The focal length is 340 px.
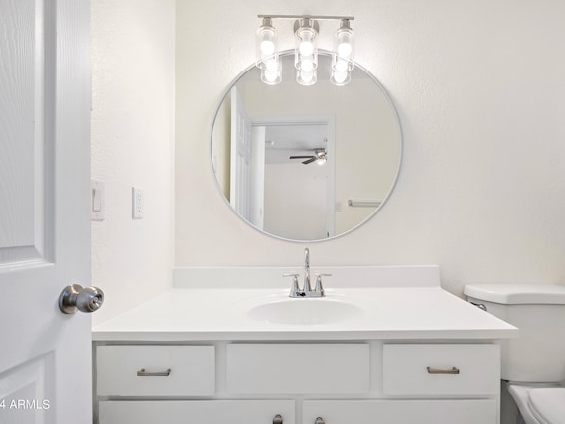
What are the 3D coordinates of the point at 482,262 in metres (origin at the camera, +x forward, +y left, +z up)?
(1.46, -0.88, -0.22)

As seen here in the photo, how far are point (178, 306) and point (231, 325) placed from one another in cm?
31

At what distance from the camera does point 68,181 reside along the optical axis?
2.19 feet

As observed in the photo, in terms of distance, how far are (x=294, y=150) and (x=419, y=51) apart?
2.32ft

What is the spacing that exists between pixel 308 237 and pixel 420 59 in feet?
3.05

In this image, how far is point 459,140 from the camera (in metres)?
1.46

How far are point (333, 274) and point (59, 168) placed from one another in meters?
1.08

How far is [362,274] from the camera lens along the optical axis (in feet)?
4.74

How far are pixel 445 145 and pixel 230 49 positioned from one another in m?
1.04

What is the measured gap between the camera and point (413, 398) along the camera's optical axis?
936mm

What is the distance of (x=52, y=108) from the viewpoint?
0.63 m

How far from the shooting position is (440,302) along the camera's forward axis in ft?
3.96

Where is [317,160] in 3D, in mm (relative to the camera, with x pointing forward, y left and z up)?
(1480, -153, 225)

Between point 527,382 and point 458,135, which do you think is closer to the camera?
point 527,382

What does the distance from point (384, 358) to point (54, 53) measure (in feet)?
3.39

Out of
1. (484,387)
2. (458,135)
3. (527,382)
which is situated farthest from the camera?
(458,135)

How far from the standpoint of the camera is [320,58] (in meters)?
1.50

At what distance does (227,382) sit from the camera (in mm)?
943

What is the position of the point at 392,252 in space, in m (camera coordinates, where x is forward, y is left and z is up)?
(1.48, -0.49, -0.18)

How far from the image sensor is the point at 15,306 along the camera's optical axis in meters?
0.56

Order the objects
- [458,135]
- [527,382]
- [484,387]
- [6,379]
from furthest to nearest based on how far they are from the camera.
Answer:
[458,135]
[527,382]
[484,387]
[6,379]

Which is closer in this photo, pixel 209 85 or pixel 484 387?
pixel 484 387

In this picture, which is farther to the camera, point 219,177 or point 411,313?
point 219,177
